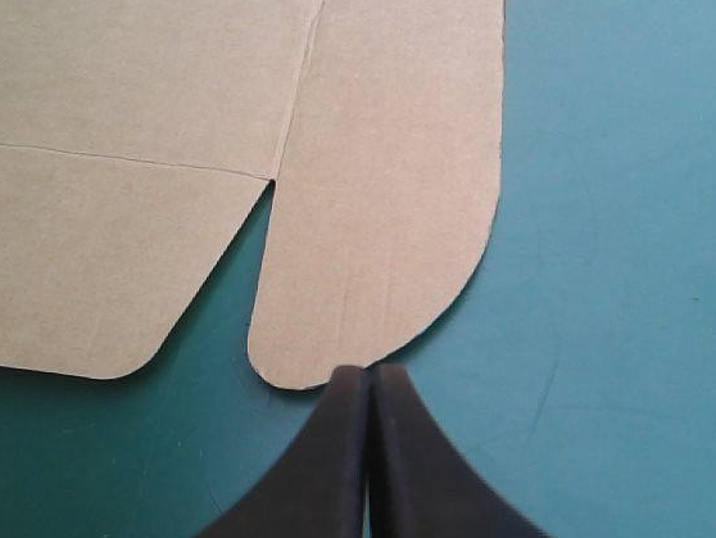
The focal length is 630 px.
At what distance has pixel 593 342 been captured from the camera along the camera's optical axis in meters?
0.24

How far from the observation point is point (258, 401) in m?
0.24

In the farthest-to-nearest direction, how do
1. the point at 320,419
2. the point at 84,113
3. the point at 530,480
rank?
the point at 84,113, the point at 530,480, the point at 320,419

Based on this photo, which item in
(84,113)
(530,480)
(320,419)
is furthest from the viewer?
(84,113)

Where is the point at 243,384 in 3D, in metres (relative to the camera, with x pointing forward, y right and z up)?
(0.244, -0.044, -0.044)

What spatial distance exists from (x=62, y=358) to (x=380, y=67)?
195 millimetres

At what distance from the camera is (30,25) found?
33.5 cm

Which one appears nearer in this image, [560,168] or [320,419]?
[320,419]

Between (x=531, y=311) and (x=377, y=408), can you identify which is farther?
(x=531, y=311)

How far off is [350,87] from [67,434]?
0.639ft

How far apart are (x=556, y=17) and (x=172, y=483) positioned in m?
0.28

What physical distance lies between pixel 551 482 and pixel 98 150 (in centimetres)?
23.8

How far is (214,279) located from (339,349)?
6.1 cm

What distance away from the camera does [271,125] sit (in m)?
0.30

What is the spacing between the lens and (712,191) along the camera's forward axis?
270 mm

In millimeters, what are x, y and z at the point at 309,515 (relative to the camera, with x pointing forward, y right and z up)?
(73, -5, -28)

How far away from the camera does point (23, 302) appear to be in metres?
0.26

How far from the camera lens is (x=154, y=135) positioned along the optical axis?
297 mm

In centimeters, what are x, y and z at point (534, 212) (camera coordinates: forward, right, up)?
(27.1, 7.6, 2.4)

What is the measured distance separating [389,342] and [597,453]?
8.3 centimetres

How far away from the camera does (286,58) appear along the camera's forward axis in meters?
0.32

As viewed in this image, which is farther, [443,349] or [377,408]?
[443,349]

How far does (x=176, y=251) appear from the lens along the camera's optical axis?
27.0 centimetres
